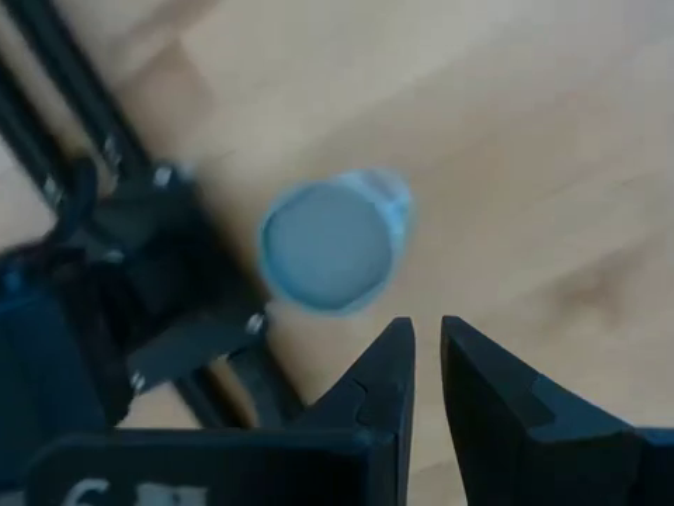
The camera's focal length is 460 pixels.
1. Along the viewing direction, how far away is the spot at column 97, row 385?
21.4 cm
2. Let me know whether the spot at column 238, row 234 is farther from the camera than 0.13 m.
Yes
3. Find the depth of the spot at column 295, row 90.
27.6 cm
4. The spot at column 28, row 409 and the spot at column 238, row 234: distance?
16.0 cm
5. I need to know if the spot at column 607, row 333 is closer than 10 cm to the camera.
No
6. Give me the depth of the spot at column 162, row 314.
28.1 cm
